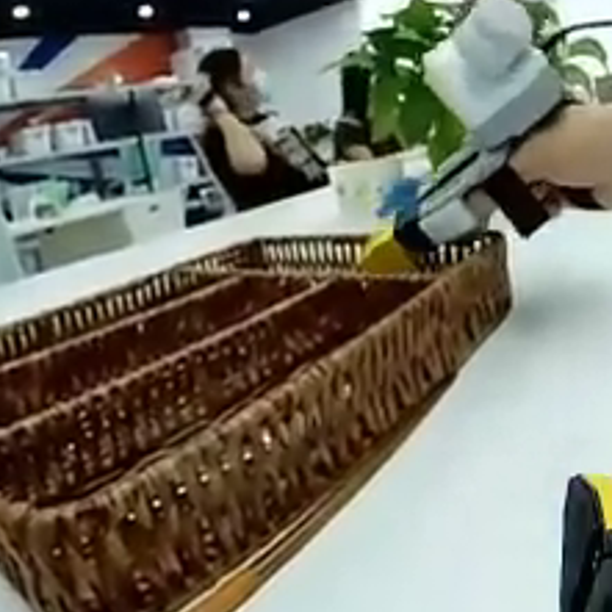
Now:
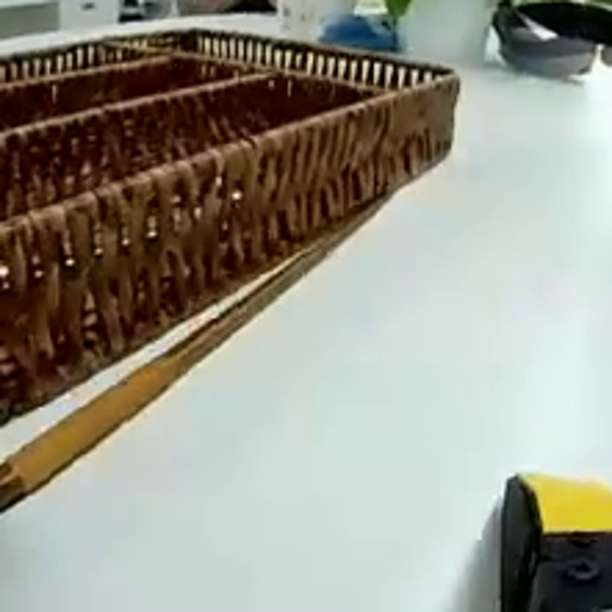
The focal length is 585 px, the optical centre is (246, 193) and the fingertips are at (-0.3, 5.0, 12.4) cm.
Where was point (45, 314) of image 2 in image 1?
[169, 542]
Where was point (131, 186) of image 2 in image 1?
[224, 433]
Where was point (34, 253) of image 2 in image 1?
[155, 499]
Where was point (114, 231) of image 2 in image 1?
[218, 469]
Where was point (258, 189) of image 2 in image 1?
[335, 403]
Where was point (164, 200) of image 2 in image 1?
[255, 435]
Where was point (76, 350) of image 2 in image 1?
[199, 565]
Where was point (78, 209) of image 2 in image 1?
[184, 458]
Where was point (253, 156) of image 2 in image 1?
[324, 381]
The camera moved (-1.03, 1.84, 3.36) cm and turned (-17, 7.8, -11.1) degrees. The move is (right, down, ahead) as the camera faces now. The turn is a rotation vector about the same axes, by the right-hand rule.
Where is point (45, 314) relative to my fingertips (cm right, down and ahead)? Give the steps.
Same point in image 1: (169, 542)
Lens distortion: too large to triangulate
Depth: about 14.0 cm
Right of the camera: about -5.1 cm
Down from the camera: about 3.1 cm
Offset = (right, down, depth) - fingertips = (-5.1, 3.1, 14.0) - (-0.3, 5.0, 12.4) = (-4.8, -1.9, 1.6) cm
Between the fingers? no
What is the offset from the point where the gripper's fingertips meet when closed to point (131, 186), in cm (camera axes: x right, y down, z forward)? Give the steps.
Same point in image 1: (224, 433)
Lens distortion: too large to triangulate
Depth: about 15.2 cm
Right of the camera = (x - centre x) * depth / focal length = (131 - 246) * 15.2 / 585 = -3.0 cm
Down from the camera = (y - centre y) * depth / focal length = (186 - 193) * 15.2 / 585 = -0.2 cm
Offset = (right, down, depth) - fingertips = (-3.0, -0.2, 15.2) - (-0.3, 5.0, 12.4) = (-2.7, -5.2, 2.8) cm
Between the fingers? no
